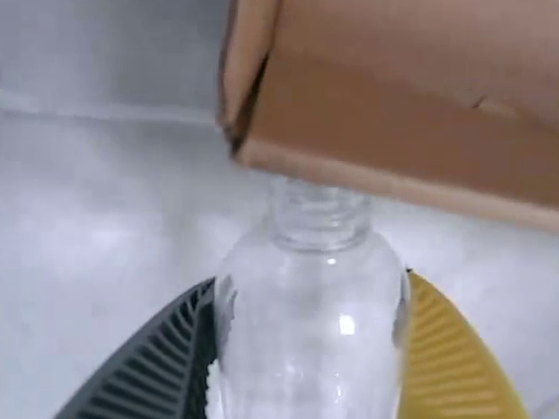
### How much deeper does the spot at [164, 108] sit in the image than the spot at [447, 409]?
~4.0 centimeters.

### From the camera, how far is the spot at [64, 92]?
~12.4 centimeters.

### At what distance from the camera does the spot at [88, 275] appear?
~14.7 centimeters.

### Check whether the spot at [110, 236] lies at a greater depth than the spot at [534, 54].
Yes.

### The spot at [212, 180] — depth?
~13.3 centimeters.

